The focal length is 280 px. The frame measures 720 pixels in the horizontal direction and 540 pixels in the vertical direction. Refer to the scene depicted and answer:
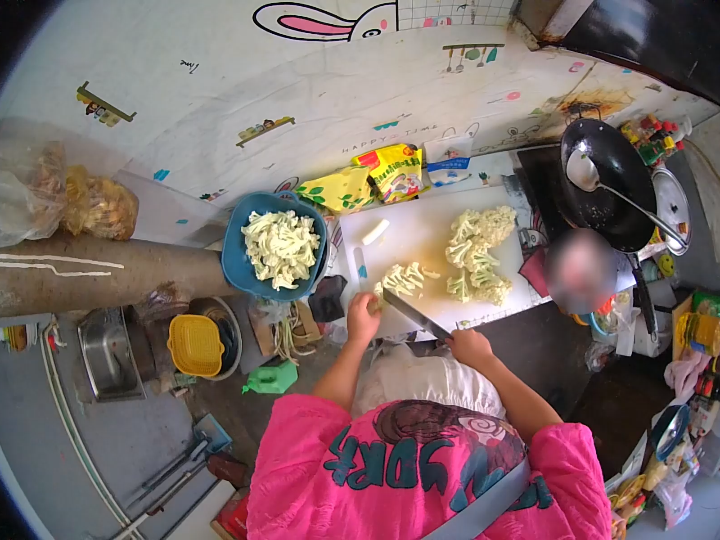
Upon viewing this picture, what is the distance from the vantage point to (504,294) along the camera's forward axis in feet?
1.89

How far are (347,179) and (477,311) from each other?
442 millimetres

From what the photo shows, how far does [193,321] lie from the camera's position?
37.47 inches

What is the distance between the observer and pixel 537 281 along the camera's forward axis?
60.1cm

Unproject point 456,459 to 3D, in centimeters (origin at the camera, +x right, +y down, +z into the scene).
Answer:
(9.2, 18.5, 21.3)

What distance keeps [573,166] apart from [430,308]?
1.640 ft

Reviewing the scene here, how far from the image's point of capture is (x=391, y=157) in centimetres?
56.1

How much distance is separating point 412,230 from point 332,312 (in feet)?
0.92

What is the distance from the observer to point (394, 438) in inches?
10.19

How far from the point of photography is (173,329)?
2.927 ft

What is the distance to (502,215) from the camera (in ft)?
1.91

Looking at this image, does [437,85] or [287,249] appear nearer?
[437,85]

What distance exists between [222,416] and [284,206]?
5.280ft

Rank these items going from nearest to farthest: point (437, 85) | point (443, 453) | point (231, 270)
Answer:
1. point (443, 453)
2. point (437, 85)
3. point (231, 270)

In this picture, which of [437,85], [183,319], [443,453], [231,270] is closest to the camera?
[443,453]

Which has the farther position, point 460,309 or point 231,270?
point 460,309

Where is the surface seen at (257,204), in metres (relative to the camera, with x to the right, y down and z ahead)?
(-0.224, -0.143, 0.564)

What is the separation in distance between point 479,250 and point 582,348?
48.61 inches

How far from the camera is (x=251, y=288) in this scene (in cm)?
56.0

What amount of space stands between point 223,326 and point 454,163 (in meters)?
1.03

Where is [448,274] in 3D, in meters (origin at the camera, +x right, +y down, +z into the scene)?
(0.210, 0.010, 0.642)

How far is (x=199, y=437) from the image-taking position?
1.39 m
